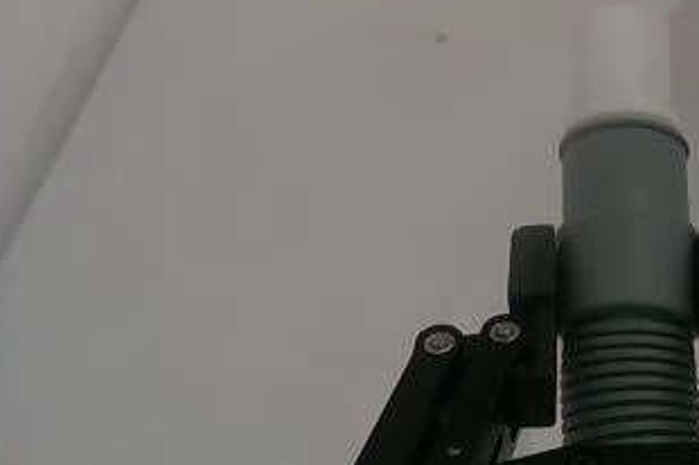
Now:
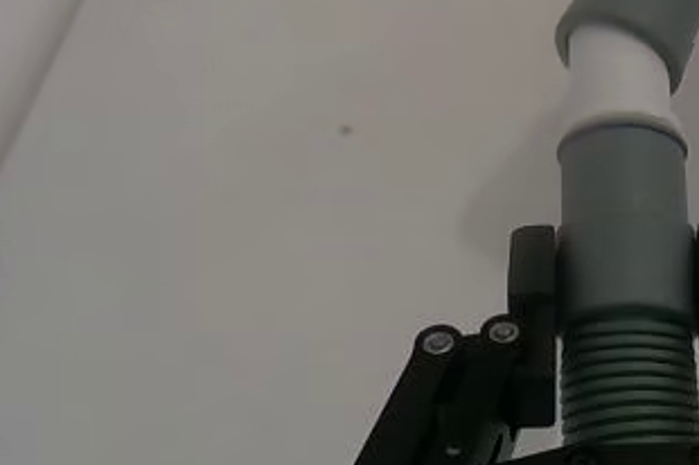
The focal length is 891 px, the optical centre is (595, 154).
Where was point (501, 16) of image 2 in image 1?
out of view
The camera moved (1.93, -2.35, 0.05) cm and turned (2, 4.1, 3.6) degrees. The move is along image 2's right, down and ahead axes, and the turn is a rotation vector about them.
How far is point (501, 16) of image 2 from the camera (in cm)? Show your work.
Same point in image 1: out of view, so can't triangulate
Depth ≈ 39.7 cm
